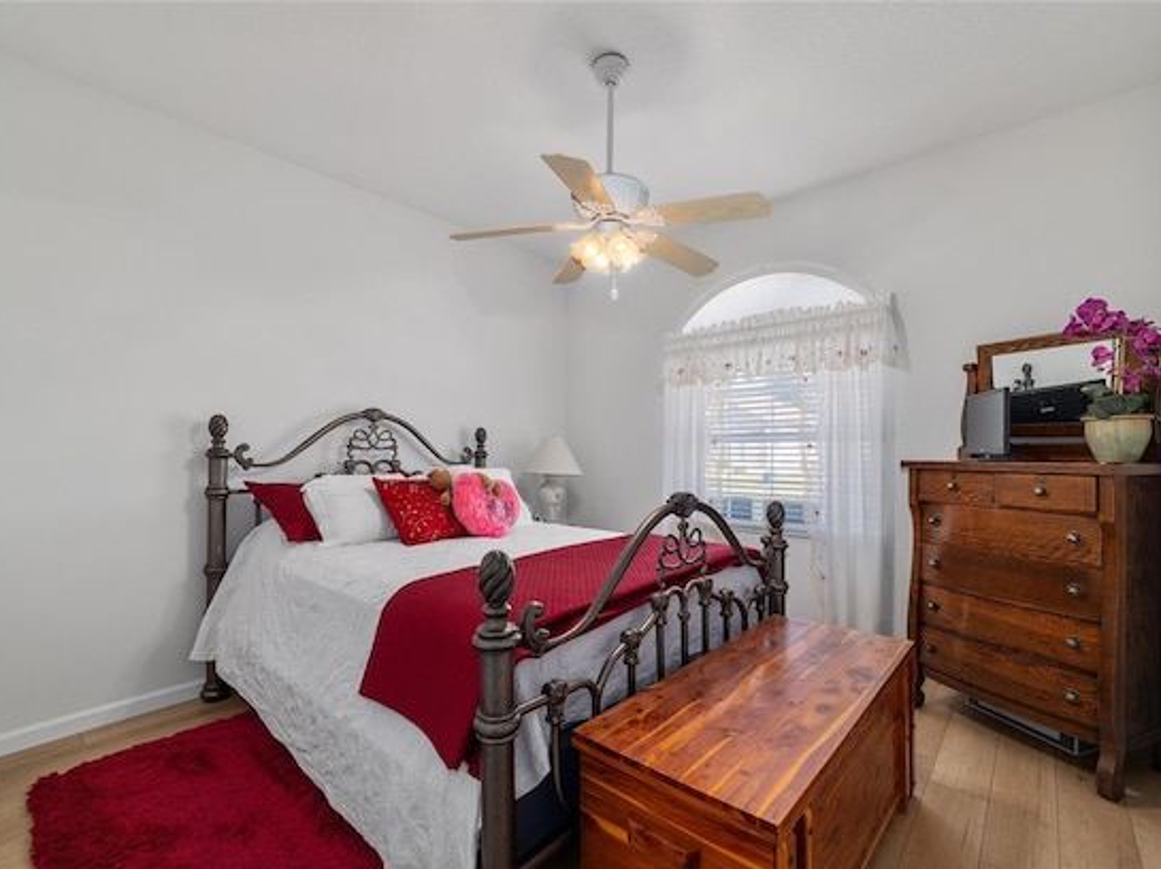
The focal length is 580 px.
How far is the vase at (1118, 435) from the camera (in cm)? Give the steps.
Edges: (1083, 434), (1153, 434)
Actual size ≈ 24.2 cm
Size in pixels = 1153 - 1083 = 70 px
Distance from the camera = focal length * actual size / size in pixels = 580 * 24.2 / 70 = 200.5 cm
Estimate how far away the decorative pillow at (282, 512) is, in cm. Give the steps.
Edges: (245, 483), (320, 540)
Actual size ≈ 42.2 cm
Size in pixels = sqrt((320 - 245)^2 + (540 - 483)^2) = 94 px
Distance from the camera = focal length * actual size / size in pixels = 580 * 42.2 / 94 = 260.4 cm
